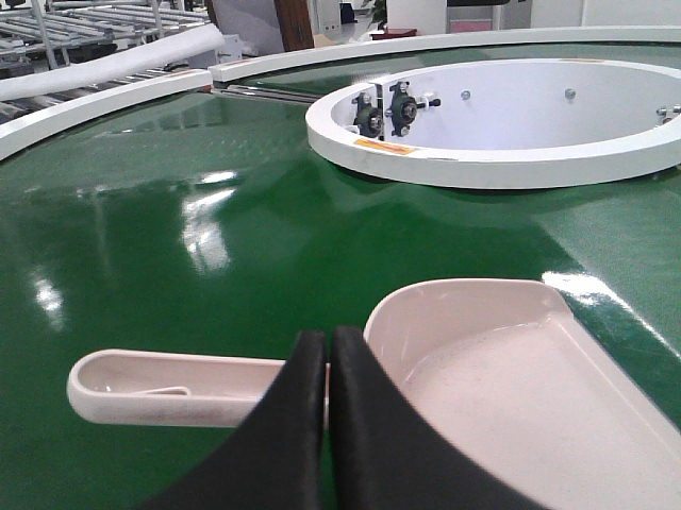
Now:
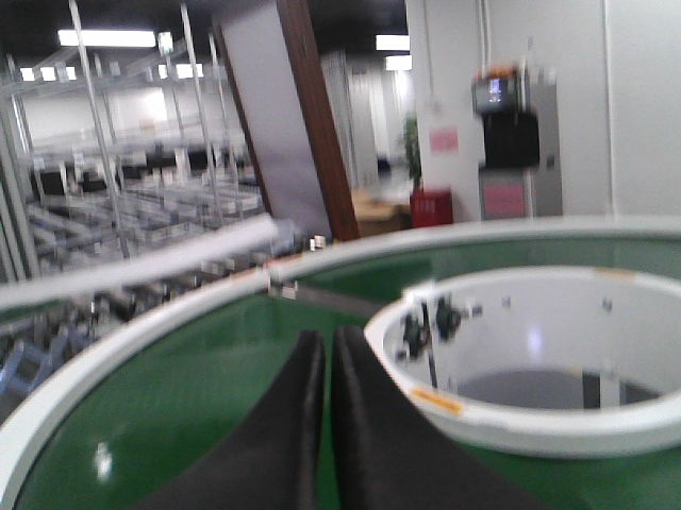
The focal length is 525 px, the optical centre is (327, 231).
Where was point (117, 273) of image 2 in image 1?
[40, 78]
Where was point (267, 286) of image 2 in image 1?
[209, 83]
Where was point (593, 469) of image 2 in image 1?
[546, 196]
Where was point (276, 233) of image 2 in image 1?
[221, 41]
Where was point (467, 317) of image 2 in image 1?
[424, 108]
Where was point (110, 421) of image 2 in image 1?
[22, 184]
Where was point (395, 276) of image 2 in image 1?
[349, 79]
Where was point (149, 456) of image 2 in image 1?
[65, 207]
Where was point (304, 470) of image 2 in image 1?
on the gripper
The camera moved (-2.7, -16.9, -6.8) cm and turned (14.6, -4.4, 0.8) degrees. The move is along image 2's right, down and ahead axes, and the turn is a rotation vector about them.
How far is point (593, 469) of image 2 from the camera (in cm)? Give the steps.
Same point in image 1: (546, 196)
Lens distortion: small
Corrected for the turn = (546, 196) rotated by (-14.6, 4.4, -0.8) degrees = (599, 329)
Disparity in y = 329 - 469 = -140 px
Pixels from centre = 329 - 231 = 98 px
Depth = (focal length * move down - pixels from centre * move ahead) / disparity = (525 * (-16.9) - 98 * (-6.8)) / (-140) = (-8872.5 - (-666.4)) / (-140) = -8206.1 / (-140) = 58.6 cm
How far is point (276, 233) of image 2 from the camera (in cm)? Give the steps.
Same point in image 1: (221, 41)
Lens distortion: small
Corrected for the turn = (221, 41) rotated by (-14.6, 4.4, -0.8) degrees = (266, 185)
Disparity in y = 185 - 233 = -48 px
Pixels from centre = 185 - 231 = -46 px
Depth = (focal length * move down - pixels from centre * move ahead) / disparity = (525 * (-16.9) - (-46) * (-6.8)) / (-48) = (-8872.5 - 312.8) / (-48) = -9185.3 / (-48) = 191.4 cm
